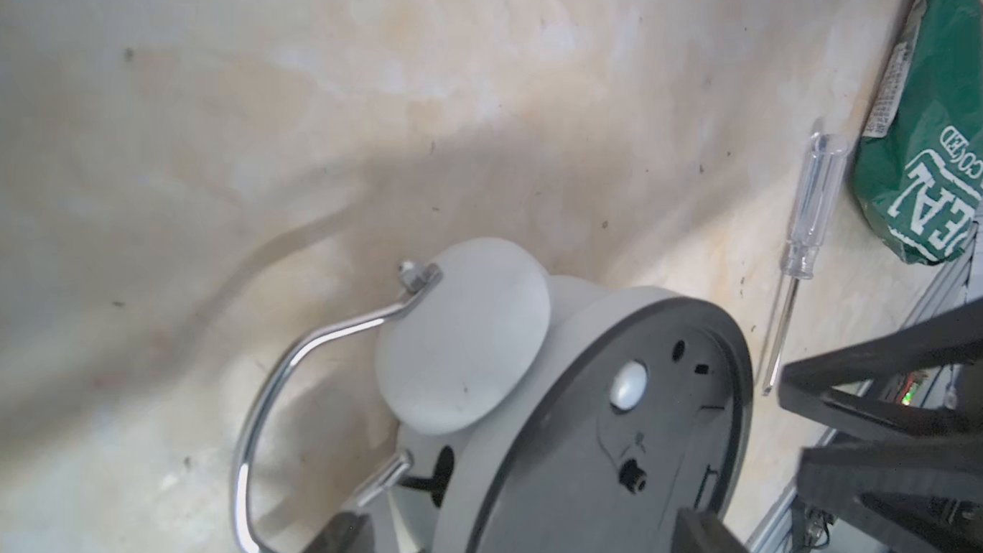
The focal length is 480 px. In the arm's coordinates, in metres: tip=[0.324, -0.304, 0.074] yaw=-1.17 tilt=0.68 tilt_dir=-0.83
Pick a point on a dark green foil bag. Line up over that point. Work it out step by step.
Dark green foil bag: pixel (961, 67)
Spot straight below the gripper: (493, 507)
Error right in the image ≈ 0.340 m
Error up in the image ≈ 0.099 m
Image right, in the arm's axes = (cos(yaw), sin(yaw)) = (cos(-1.17), sin(-1.17)) = (0.390, -0.921)
Image up, in the arm's axes = (-sin(yaw), cos(yaw)) = (0.921, 0.390)
Move = error right × image right + error up × image up = 0.340 × (0.390, -0.921) + 0.099 × (0.921, 0.390) = (0.224, -0.275) m
Target = tip + move = (0.324, -0.304) + (0.224, -0.275) = (0.548, -0.579) m
Length of the move = √(0.224² + (-0.275)²) = 0.355 m
Lined up before the move (within 0.02 m)? 0.355 ≥ 0.02, so no
